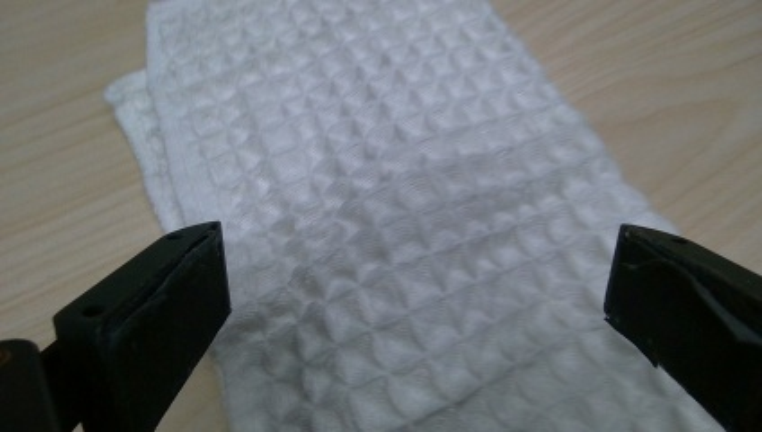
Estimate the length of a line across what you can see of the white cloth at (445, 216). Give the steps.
Physical span ≈ 17.3 cm
Edges: (159, 216), (656, 216)
Span in the image = 656 − 159 = 497 px
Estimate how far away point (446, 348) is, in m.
0.117
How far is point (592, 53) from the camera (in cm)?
15.9
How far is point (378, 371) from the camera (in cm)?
11.6
